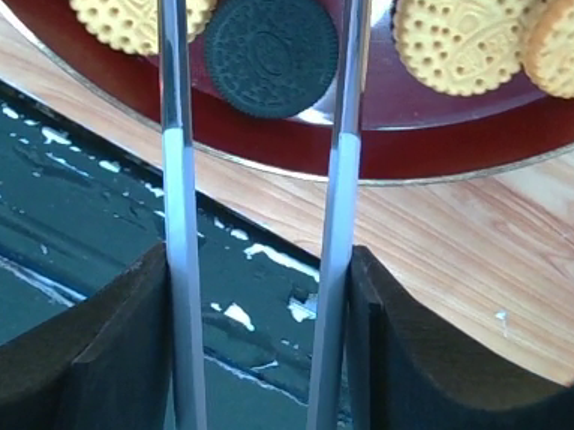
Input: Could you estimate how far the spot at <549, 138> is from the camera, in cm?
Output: 21.8cm
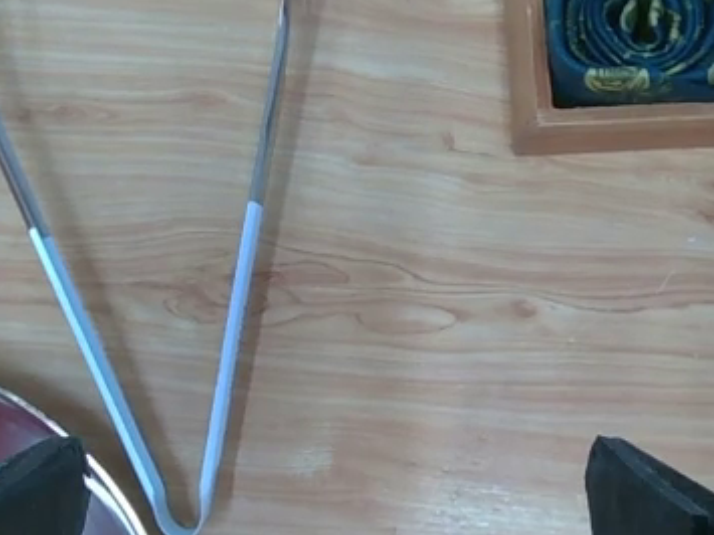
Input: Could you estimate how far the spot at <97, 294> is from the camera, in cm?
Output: 39.0cm
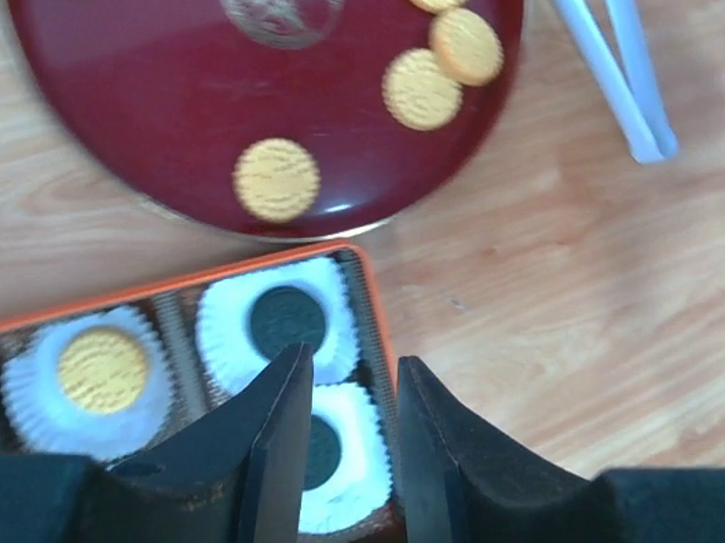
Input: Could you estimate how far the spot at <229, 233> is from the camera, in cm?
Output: 33.7cm
